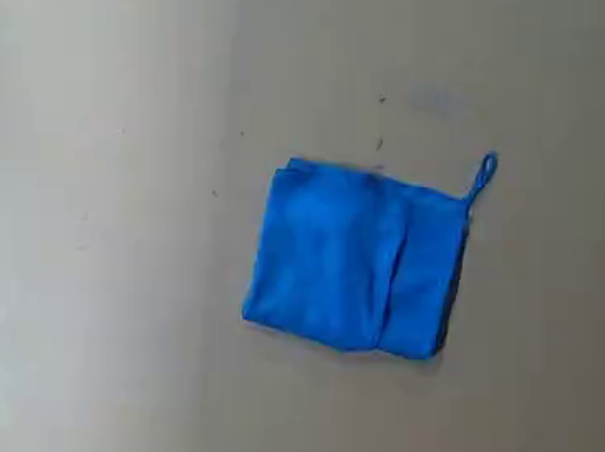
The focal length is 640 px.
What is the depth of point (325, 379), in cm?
57.2
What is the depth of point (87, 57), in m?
0.546
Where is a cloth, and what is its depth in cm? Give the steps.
Position in the image: (360, 249)
Opposite edges: (264, 215), (459, 261)
Size in pixels = sqrt((459 - 264)^2 + (261 - 215)^2) = 200 px
Actual size: about 17.0 cm
Distance from the camera = focal length * actual size / size in pixels = 640 * 17.0 / 200 = 54.4 cm
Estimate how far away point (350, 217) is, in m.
0.540
